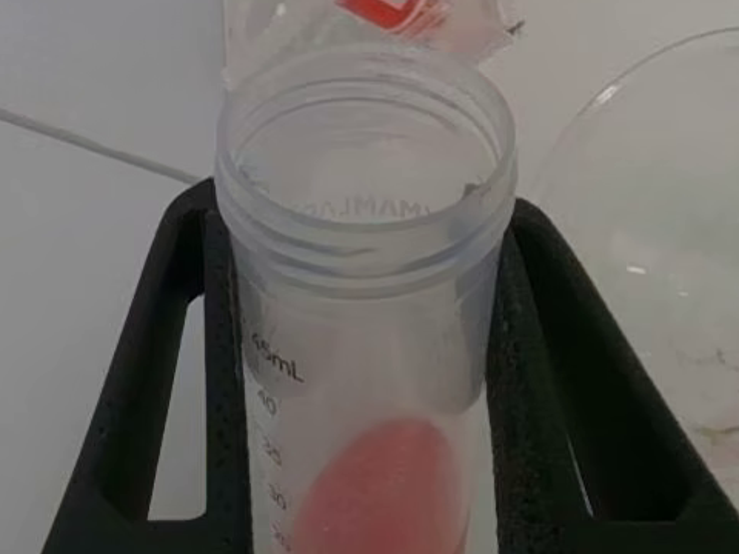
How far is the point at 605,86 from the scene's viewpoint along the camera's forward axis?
0.336 metres

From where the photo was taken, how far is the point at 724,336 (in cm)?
26.7

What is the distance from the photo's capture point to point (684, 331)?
0.273 meters

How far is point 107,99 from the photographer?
0.466 meters

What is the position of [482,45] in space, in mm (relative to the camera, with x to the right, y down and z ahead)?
(42, -87, 377)

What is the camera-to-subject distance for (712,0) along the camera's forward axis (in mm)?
318

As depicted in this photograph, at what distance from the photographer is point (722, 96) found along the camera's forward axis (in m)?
0.313

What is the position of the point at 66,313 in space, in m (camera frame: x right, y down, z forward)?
(-0.127, 0.015, 0.406)

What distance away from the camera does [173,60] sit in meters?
0.506

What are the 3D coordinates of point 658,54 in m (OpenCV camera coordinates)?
(0.092, -0.071, 0.327)

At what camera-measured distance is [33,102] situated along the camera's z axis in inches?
17.07

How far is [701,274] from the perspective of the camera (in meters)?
0.276
